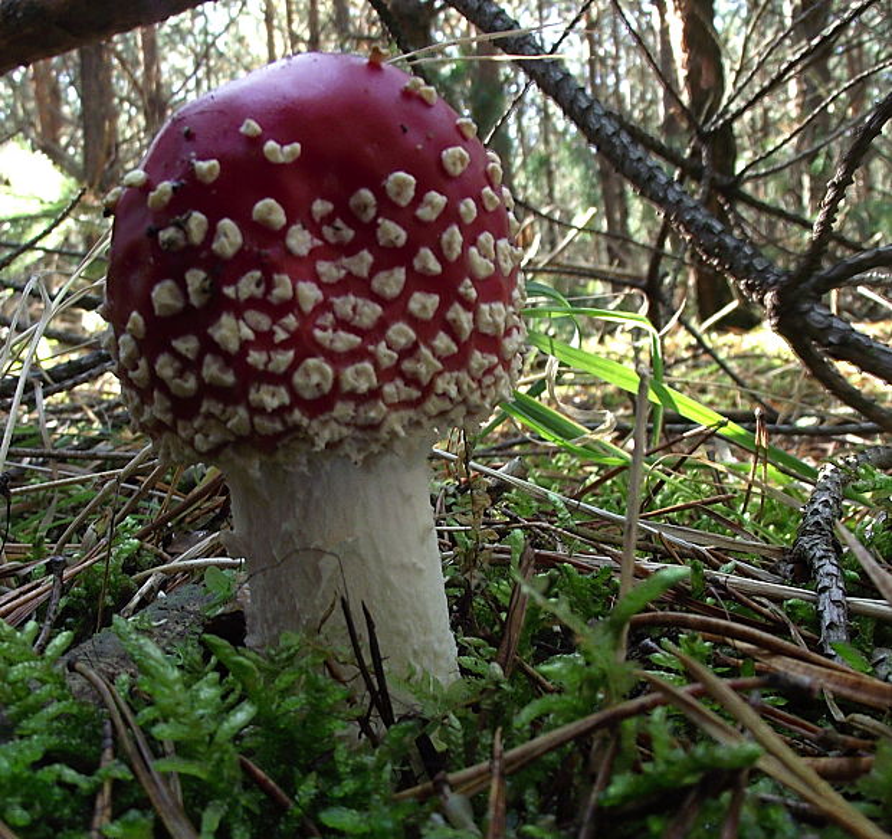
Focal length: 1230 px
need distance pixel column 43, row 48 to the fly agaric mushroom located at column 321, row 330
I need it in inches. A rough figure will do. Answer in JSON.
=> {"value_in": 6}
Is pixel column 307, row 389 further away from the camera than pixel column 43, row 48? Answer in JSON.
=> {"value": false}
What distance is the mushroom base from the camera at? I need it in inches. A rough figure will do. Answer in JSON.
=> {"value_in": 9}
